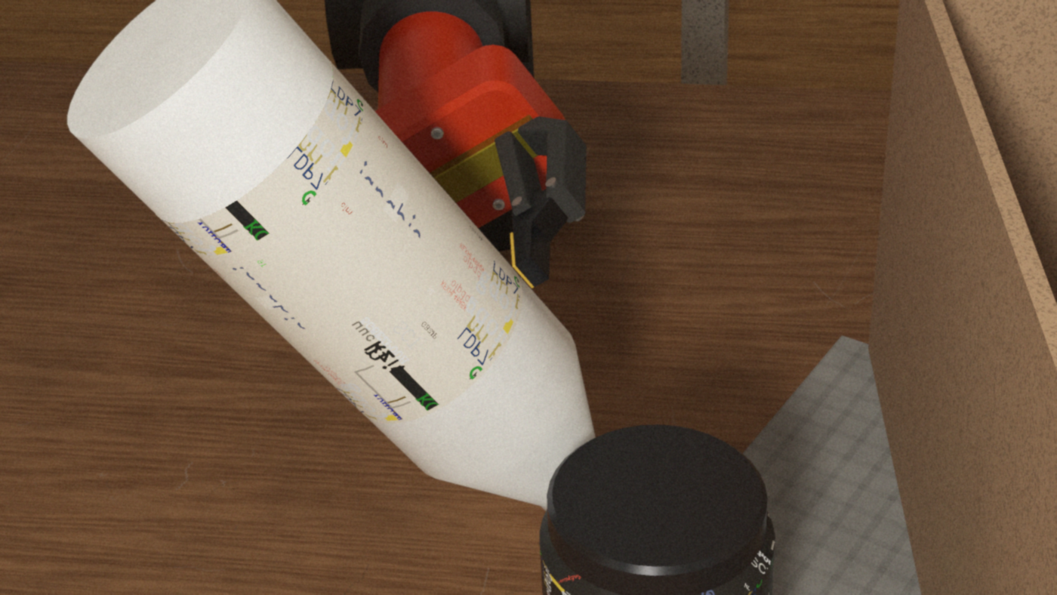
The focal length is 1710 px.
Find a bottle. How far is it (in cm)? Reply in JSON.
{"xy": [337, 238], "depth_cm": 54.7}
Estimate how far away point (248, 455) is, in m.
0.82
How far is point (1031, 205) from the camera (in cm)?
80.2
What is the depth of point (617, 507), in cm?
58.0
